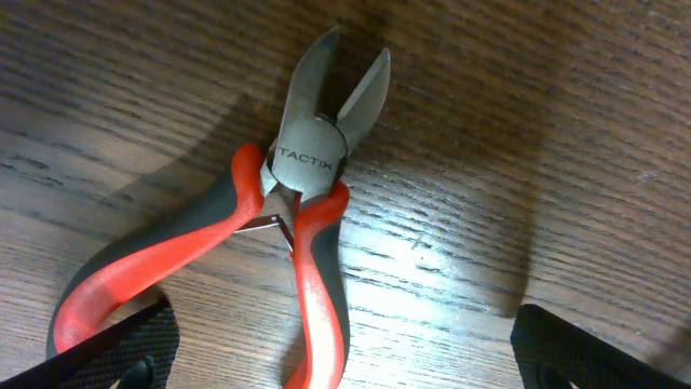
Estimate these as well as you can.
**my fingertips and the pliers, less than 20 millimeters apart? True or false?**
false

